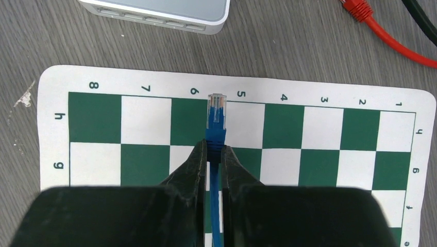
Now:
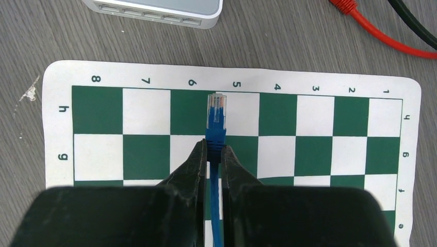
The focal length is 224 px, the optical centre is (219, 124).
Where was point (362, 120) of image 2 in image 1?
[371, 134]
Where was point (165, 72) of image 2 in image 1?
[166, 80]
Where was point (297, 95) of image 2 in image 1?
[304, 107]
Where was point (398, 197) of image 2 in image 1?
[405, 214]
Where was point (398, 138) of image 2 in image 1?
[409, 153]
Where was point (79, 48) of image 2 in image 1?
[77, 53]
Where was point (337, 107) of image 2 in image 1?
[346, 119]
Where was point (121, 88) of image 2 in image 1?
[120, 96]
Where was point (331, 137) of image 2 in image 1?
[338, 150]
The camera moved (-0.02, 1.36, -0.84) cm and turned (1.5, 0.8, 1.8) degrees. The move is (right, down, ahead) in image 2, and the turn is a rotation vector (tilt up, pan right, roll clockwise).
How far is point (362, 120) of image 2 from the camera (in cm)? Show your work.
Same point in image 1: (371, 134)
Lens distortion: small
With the camera's turn undone = (371, 134) rotated by (-1.5, -0.8, -1.8) degrees = (367, 135)
Shift in y = 135 - 120 = 15 px
Pixels from centre = 135 - 124 = 11 px
Depth = (focal length * move down - pixels from centre * move ahead) / shift = (224 * 1.36 - 11 * (-0.84)) / 15 = (304.64 - (-9.24)) / 15 = 313.88 / 15 = 20.9 cm
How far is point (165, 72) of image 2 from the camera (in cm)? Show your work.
Same point in image 1: (166, 80)
Lens distortion: small
With the camera's turn undone = (166, 80) rotated by (-1.5, -0.8, -1.8) degrees = (162, 88)
Shift in y = 88 - 72 = 16 px
Pixels from centre = 88 - 124 = -36 px
Depth = (focal length * move down - pixels from centre * move ahead) / shift = (224 * 1.36 - (-36) * (-0.84)) / 16 = (304.64 - 30.24) / 16 = 274.4 / 16 = 17.1 cm
